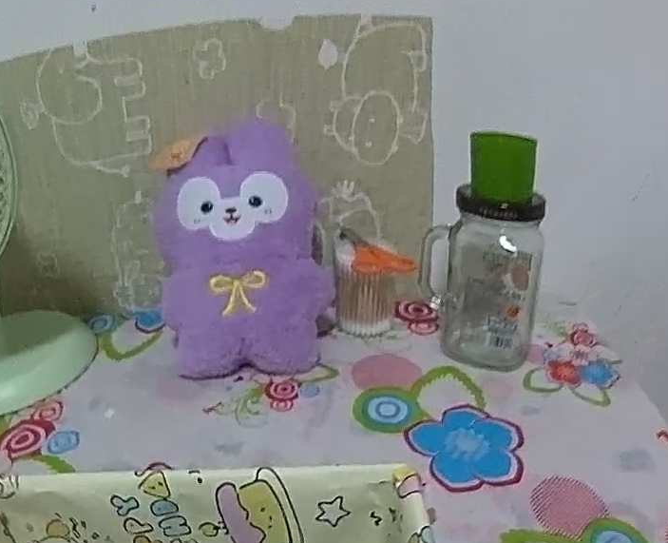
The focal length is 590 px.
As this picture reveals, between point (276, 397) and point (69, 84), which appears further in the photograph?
point (69, 84)

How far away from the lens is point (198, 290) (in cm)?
45.1

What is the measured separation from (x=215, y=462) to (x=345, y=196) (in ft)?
0.966

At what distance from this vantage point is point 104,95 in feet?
1.675

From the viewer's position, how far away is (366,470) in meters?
0.220

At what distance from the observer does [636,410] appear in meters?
0.420

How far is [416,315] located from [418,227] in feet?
0.284

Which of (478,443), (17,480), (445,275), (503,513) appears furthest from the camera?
(445,275)

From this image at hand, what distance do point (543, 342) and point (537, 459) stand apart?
0.565 feet

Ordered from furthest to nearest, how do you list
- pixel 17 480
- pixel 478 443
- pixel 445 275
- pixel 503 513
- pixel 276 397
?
pixel 445 275, pixel 276 397, pixel 478 443, pixel 503 513, pixel 17 480

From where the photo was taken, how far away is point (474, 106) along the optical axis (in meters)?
0.538

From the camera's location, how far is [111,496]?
0.210m

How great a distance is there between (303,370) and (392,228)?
184 millimetres

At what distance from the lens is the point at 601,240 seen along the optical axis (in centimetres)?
59.1

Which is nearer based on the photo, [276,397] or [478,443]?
[478,443]

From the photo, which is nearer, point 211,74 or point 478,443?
point 478,443

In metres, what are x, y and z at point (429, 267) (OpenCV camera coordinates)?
(0.085, -0.005, 0.516)

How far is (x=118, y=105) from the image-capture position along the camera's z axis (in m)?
0.516

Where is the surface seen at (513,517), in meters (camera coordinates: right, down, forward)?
(0.112, 0.139, 0.316)

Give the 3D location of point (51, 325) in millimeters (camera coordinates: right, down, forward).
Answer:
(-270, 44, 517)

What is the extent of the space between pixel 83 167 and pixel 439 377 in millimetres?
382

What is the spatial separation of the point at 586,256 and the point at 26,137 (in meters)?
0.583

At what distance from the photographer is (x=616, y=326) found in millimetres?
629
